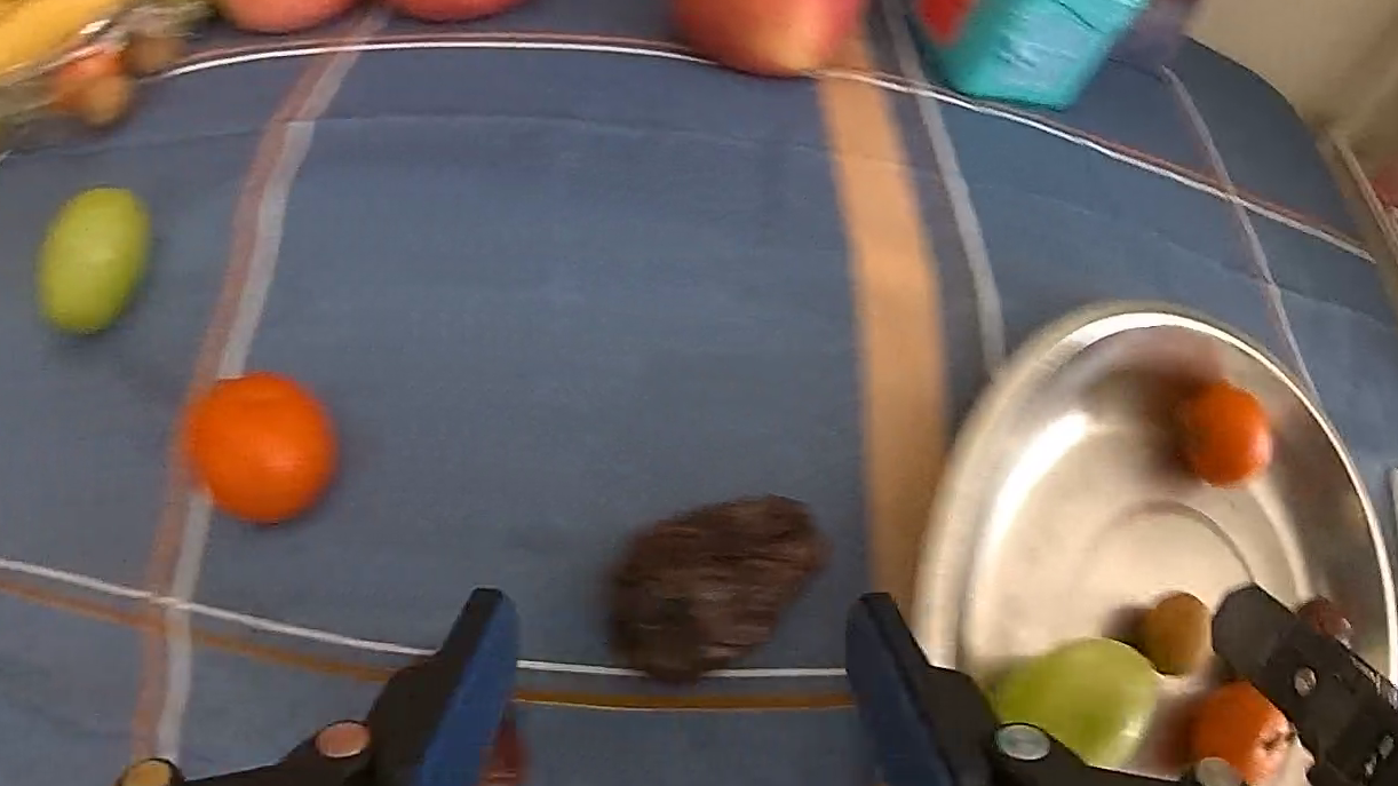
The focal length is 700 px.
To put a marker next to the wrinkly brown date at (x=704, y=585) on the side nearest the tangerine at (x=259, y=435), should it go on the right or left of the wrinkly brown date in the photo?
=> left
To have a horizontal scan of the image reach the green fruit at (x=93, y=254) before the wrinkly brown date, should it begin at the left or right edge?
=> left
